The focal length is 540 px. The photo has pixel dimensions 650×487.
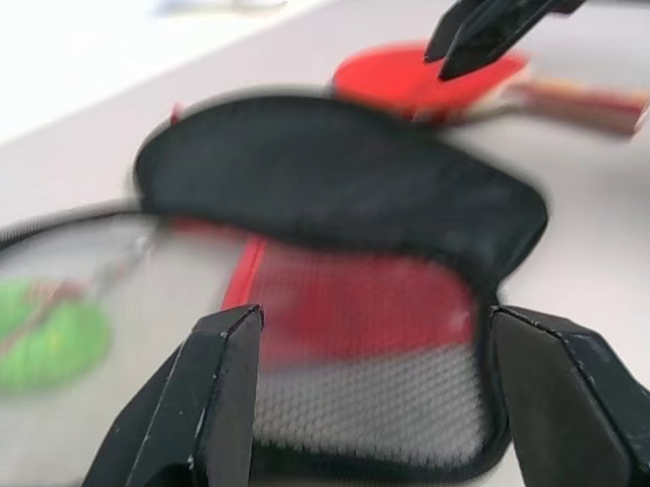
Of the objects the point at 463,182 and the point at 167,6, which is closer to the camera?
the point at 463,182

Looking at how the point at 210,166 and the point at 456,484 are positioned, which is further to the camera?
the point at 210,166

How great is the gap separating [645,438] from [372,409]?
149 millimetres

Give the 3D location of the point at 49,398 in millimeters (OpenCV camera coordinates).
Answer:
(-114, 64, 219)

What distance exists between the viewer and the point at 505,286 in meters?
0.258

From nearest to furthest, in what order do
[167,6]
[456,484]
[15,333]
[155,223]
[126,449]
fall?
1. [126,449]
2. [456,484]
3. [15,333]
4. [155,223]
5. [167,6]

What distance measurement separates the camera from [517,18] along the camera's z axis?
0.278 m

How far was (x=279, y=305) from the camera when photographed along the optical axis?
0.252 m

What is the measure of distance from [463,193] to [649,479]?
0.275 meters

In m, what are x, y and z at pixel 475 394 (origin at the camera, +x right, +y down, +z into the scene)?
(0.059, 0.059, 0.207)

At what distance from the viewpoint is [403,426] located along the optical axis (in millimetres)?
197

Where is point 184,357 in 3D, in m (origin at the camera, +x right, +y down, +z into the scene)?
(-0.020, 0.016, 0.075)

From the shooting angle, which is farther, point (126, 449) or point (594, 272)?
point (594, 272)

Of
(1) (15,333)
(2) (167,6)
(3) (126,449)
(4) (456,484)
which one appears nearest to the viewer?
(3) (126,449)

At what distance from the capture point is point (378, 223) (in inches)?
11.93

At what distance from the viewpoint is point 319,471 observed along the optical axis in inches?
7.21

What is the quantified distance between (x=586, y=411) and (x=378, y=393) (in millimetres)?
148

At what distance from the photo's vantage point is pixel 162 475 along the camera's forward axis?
60 millimetres

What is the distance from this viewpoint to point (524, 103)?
0.419 m

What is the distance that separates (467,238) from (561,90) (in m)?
0.186

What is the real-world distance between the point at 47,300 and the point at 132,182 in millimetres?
128

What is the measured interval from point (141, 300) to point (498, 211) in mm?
198

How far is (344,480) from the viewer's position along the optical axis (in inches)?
7.15
